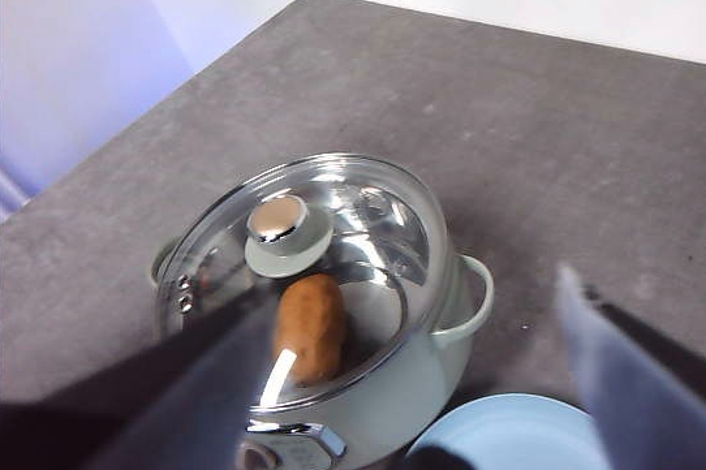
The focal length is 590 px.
Determine the vertical component, in the gripper camera image, of the potato seen at [311, 330]'s offset from the gripper's pointing line.
1. up: 8.1 inches
2. down: 8.1 inches
Answer: 2
